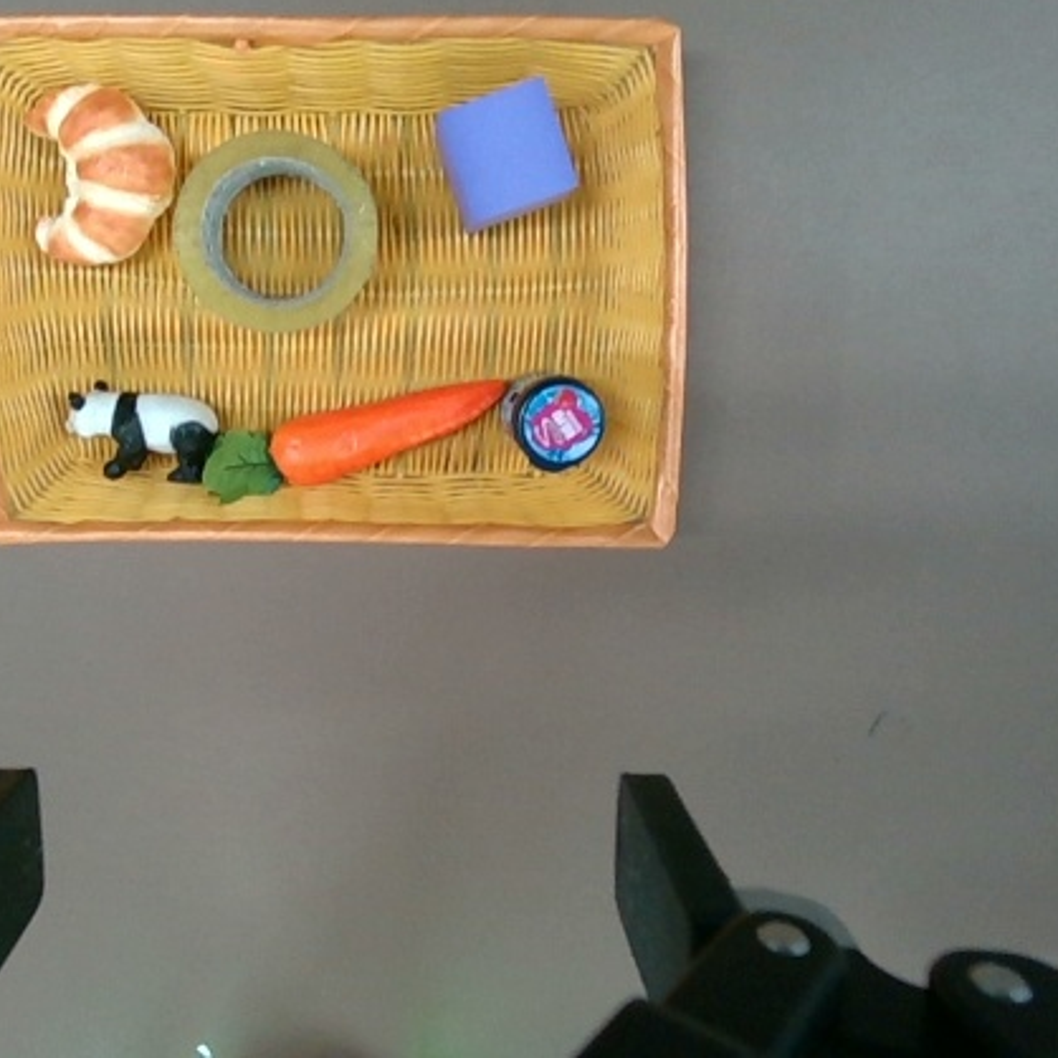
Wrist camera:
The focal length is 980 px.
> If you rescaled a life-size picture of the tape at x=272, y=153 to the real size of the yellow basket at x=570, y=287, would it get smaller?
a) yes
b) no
b
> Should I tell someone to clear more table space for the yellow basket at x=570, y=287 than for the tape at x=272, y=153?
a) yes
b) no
a
